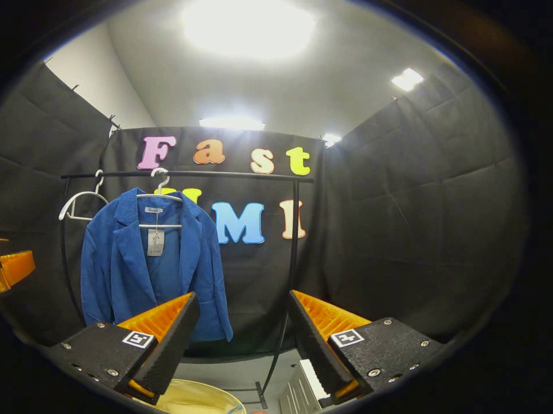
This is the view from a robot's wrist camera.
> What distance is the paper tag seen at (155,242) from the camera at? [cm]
42.9 cm
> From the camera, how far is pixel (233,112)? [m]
2.650 m
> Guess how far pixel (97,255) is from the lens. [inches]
10.5 in
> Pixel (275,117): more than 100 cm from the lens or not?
yes
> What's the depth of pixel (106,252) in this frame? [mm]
291 mm
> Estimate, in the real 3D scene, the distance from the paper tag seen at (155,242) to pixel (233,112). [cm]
294.9 cm
